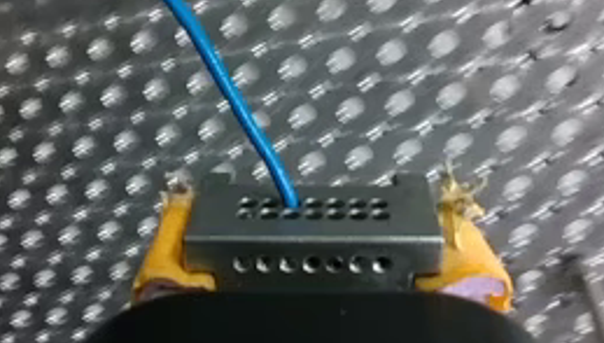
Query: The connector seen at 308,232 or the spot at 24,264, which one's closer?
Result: the connector seen at 308,232
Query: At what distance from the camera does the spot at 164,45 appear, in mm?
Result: 290 millimeters
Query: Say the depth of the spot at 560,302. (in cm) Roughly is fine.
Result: 28 centimeters
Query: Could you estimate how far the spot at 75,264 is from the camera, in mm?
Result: 331 millimeters
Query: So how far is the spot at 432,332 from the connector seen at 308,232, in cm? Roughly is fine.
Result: 4 centimeters
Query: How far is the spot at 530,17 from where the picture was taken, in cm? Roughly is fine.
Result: 25 centimeters
